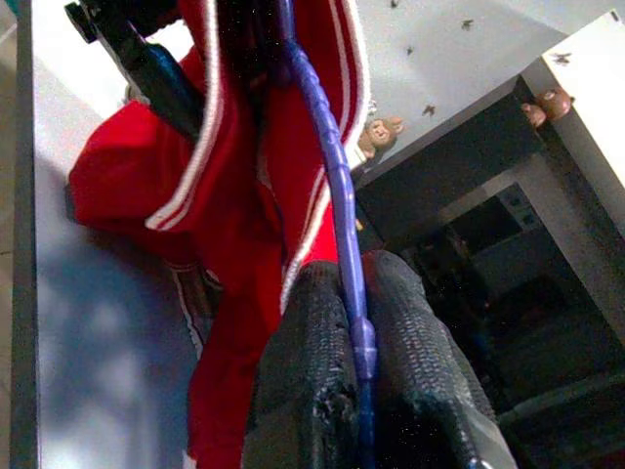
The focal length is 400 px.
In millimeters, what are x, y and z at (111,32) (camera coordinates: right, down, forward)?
(-85, -84, 166)

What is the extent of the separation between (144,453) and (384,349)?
0.166m

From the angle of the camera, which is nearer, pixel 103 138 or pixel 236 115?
pixel 236 115

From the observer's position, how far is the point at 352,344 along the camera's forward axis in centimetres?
6.6

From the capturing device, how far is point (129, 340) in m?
0.207

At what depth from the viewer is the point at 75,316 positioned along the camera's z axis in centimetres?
18.7

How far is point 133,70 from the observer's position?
164 millimetres

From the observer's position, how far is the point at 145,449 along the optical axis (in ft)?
0.591

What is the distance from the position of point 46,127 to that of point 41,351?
0.147 m

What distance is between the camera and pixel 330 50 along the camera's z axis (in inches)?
4.53

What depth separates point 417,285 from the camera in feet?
0.250

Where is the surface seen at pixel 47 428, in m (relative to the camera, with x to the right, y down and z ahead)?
(-0.101, 0.075, 0.150)

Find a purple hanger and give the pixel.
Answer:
(337, 187)

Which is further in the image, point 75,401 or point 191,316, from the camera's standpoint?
point 191,316

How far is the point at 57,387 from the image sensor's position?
0.161 metres

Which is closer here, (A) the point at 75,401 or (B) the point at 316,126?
(B) the point at 316,126

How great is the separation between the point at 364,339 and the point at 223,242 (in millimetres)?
146

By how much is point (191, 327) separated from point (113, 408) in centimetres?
8.5
